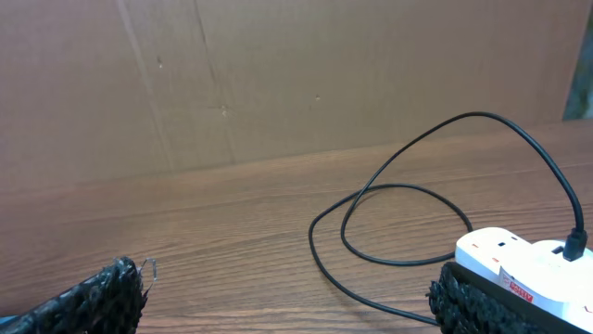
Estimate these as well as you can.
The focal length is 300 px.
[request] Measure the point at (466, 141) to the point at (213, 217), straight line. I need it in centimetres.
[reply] ~49.0 cm
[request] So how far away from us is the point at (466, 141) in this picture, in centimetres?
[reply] ~57.8 cm
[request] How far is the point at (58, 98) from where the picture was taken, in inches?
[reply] ~24.2 in
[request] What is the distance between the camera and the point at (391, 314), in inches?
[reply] ~11.1 in
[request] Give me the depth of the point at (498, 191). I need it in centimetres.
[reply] ~42.3 cm
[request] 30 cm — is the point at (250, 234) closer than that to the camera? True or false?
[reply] false
